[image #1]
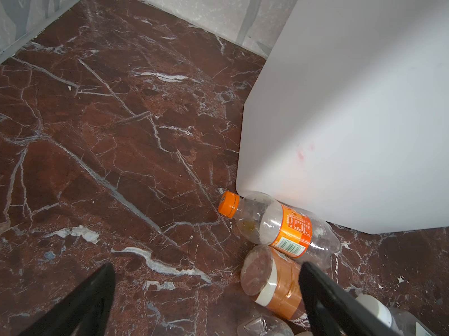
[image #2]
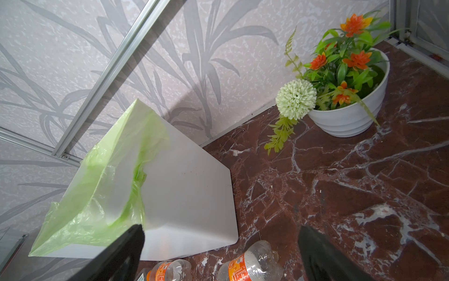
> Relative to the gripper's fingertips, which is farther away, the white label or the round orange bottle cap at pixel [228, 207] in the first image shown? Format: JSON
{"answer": "white label"}
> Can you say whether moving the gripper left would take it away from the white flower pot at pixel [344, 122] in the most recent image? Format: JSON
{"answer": true}
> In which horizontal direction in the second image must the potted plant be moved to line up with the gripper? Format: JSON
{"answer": "left"}
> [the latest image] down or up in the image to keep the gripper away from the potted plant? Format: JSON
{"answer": "down"}
